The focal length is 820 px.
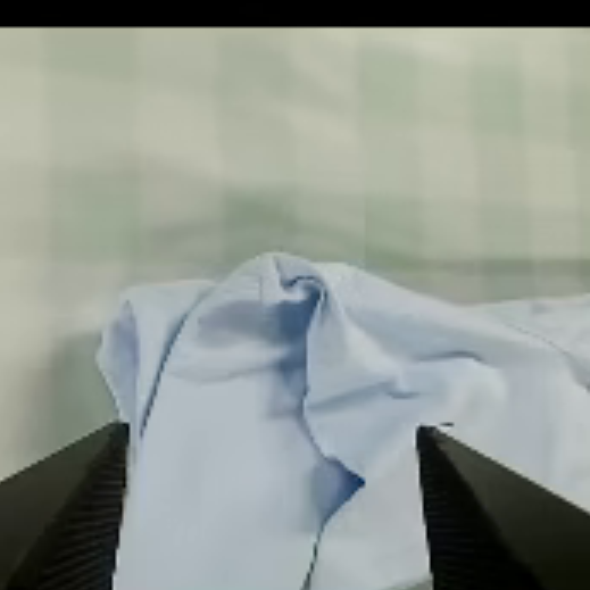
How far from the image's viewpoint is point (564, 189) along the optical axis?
0.480 metres

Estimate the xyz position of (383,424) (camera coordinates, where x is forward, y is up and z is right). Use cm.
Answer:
(39.8, -6.3, 4.3)

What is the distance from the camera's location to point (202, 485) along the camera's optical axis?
34.8 cm

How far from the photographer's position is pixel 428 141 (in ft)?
1.417

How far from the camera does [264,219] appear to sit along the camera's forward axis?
0.377 metres

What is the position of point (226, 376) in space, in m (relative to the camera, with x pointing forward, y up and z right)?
(0.359, -0.036, -0.030)

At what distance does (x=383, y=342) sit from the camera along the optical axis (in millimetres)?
404

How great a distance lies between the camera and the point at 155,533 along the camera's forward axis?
1.100 feet

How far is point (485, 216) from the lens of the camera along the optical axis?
17.61 inches

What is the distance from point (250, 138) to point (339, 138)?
0.049 m

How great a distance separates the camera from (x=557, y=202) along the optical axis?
1.564 ft

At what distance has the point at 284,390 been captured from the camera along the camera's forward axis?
14.70 inches

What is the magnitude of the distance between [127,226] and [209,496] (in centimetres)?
12.0

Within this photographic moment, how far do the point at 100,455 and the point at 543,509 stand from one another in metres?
0.055

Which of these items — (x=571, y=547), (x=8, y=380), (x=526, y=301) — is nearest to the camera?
(x=571, y=547)

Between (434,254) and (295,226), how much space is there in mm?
84

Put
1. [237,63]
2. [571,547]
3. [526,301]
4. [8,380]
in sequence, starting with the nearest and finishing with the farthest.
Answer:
1. [571,547]
2. [8,380]
3. [237,63]
4. [526,301]

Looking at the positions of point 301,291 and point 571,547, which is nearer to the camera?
point 571,547

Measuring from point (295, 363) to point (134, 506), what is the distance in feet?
0.318

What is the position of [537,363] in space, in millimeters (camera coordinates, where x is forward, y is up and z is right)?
(456, -38, 134)

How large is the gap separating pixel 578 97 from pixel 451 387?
0.658 ft

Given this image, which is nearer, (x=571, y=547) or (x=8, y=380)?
(x=571, y=547)
